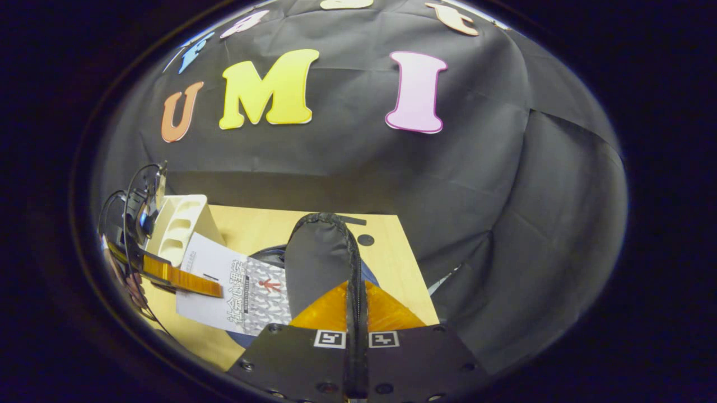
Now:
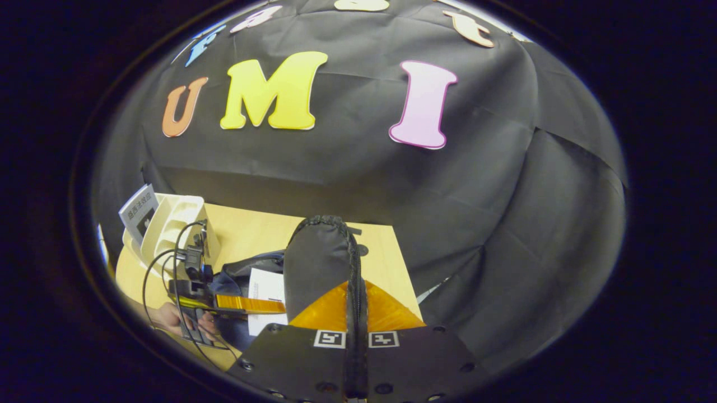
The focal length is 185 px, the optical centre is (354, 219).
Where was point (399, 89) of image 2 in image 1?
[391, 79]
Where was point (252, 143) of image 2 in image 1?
[252, 140]
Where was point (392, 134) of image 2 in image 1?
[388, 121]
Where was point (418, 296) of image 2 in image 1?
[429, 288]
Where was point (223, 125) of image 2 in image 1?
[222, 126]
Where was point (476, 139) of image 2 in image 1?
[472, 122]
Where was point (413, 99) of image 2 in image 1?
[406, 87]
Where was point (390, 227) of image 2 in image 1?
[394, 216]
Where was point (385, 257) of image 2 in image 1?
[391, 247]
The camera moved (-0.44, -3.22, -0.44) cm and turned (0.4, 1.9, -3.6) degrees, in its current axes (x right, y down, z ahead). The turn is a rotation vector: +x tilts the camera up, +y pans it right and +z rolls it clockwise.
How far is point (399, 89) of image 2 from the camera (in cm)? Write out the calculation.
Same point in image 1: (391, 79)
Lens distortion: too large to triangulate
Depth ~ 36.5 cm
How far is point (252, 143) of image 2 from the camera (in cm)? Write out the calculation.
Same point in image 1: (252, 140)
Lens distortion: too large to triangulate
Depth ~ 48.3 cm
